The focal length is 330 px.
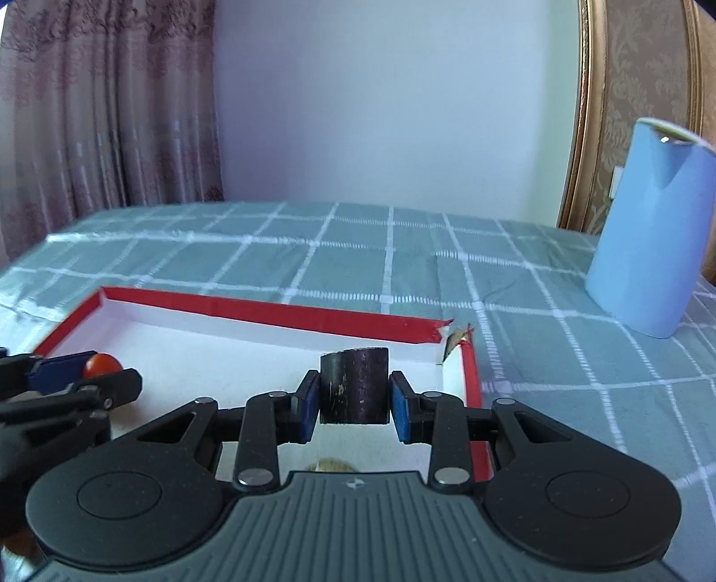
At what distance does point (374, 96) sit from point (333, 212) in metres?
0.602

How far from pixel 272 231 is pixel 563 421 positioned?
0.400 m

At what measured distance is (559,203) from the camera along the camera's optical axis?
2.653 ft

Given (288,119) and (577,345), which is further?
(288,119)

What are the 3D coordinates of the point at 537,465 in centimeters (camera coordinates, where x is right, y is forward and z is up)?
(3.7, 5.5, -3.4)

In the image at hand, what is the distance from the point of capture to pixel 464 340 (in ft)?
0.696

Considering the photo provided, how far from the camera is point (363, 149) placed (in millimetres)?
972

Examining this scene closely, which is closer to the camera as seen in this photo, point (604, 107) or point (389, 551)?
point (389, 551)

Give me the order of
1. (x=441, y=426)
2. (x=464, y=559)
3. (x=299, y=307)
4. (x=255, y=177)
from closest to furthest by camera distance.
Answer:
(x=464, y=559) < (x=441, y=426) < (x=299, y=307) < (x=255, y=177)

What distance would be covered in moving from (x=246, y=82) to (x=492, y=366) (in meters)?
1.202

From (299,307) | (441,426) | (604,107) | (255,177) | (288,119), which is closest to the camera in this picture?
(441,426)

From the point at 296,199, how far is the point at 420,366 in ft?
3.374

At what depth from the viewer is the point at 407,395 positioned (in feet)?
0.347

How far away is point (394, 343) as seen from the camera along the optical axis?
231mm

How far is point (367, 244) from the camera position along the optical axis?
16.06 inches

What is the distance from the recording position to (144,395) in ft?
0.637

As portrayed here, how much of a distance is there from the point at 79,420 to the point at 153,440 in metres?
0.049

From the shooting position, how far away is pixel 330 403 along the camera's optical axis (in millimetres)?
126

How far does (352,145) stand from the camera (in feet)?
3.201

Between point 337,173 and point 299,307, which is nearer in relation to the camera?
point 299,307

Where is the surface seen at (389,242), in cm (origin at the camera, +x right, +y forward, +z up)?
(4.5, 41.8, 7.0)

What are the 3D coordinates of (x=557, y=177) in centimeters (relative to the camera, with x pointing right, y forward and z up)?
(57.7, 77.7, 34.1)

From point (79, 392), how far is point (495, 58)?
1038mm
